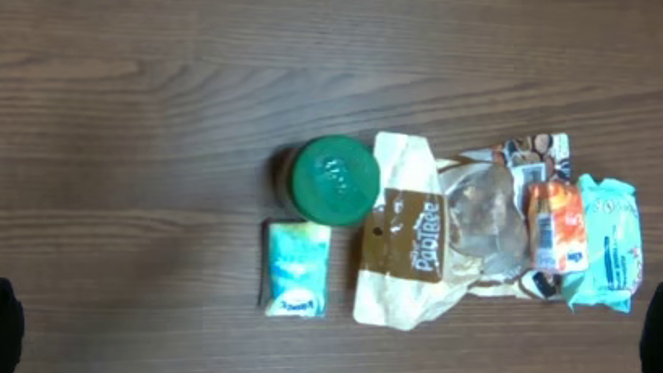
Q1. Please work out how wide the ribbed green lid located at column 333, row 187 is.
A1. 6.4 centimeters

